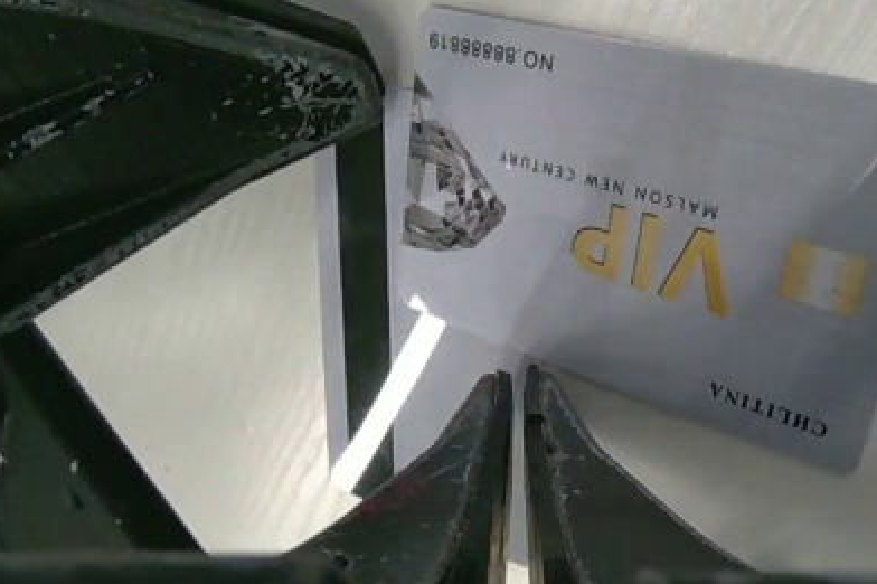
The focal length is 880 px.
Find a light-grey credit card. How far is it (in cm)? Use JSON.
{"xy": [683, 227], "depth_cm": 12.9}
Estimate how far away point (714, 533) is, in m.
0.14
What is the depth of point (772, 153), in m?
0.12
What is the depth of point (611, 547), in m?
0.08
